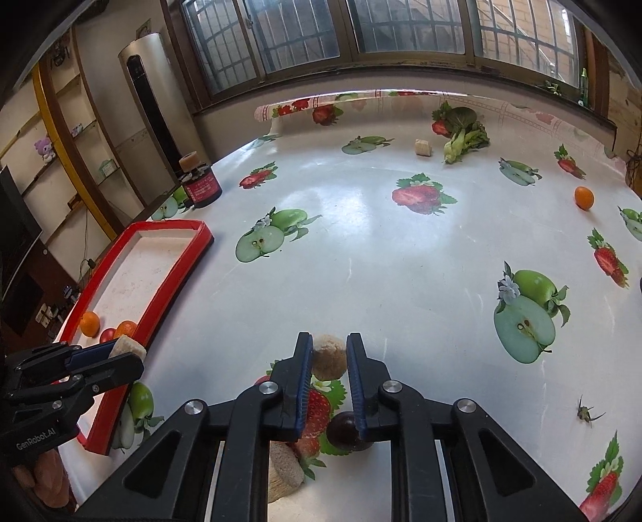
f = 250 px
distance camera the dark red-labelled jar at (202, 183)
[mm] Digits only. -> 343
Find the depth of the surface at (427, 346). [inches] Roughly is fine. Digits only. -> 6
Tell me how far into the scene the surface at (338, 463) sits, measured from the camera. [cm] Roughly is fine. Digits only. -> 12
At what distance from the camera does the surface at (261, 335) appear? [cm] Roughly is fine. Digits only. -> 19
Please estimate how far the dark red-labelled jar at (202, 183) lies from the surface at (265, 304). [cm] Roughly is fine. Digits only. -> 27
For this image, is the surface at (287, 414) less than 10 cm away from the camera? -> yes
